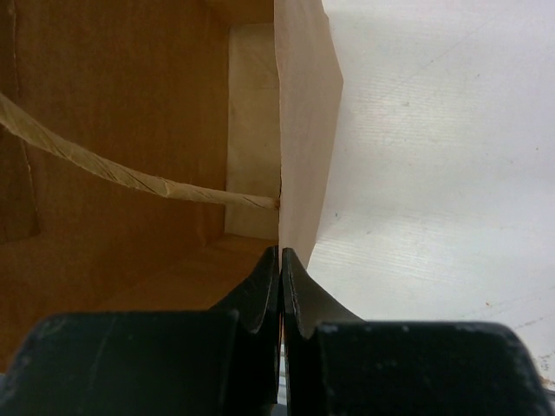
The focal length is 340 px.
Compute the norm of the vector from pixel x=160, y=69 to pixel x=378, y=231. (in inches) Approx. 11.4 in.
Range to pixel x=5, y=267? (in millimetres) Approx. 162 mm.
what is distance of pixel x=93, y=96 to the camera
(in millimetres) Approx. 206 mm.
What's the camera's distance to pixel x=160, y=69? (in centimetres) Approx. 26.7 cm.
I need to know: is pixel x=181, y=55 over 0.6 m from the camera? No.
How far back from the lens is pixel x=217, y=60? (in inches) Approx. 14.1 in.
